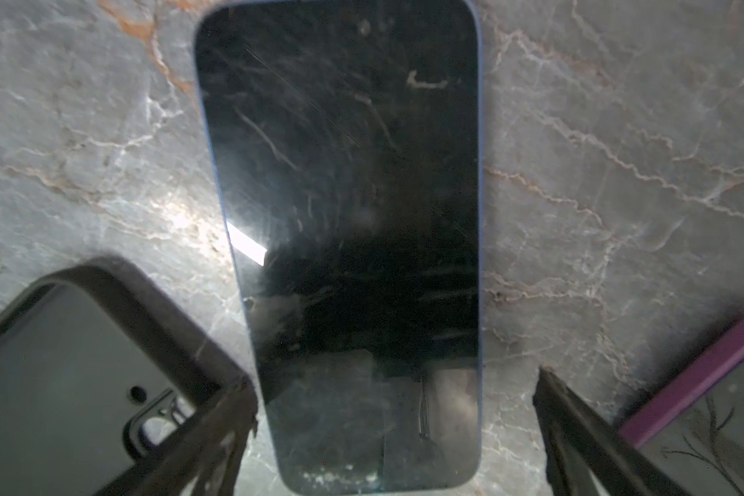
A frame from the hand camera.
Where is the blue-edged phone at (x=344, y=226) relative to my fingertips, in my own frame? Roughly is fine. Left by 1cm, up by 5cm, forward by 1cm
